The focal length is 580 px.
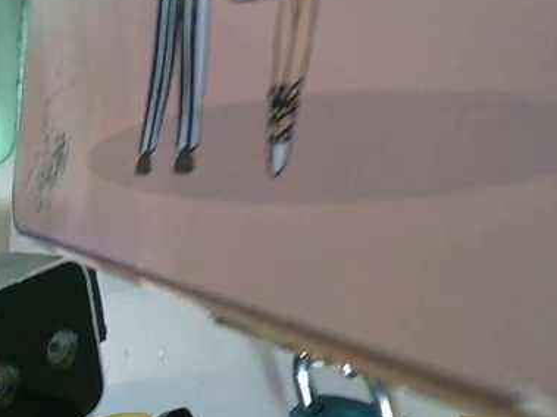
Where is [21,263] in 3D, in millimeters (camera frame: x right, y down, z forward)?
(-59, 13, 133)

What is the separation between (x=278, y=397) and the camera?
22.2 centimetres

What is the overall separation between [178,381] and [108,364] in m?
0.10

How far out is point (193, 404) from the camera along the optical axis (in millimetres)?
278

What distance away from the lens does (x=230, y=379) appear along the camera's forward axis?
251mm

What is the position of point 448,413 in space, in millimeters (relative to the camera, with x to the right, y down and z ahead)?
(47, 57, 156)

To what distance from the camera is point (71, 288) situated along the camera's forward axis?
13.9 centimetres

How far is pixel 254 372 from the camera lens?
9.26 inches

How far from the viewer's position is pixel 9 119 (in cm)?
52.8

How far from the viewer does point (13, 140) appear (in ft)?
1.76

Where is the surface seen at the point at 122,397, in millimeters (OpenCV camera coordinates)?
(-95, 116, 350)

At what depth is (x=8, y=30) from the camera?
50.8cm

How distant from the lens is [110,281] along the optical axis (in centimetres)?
37.1
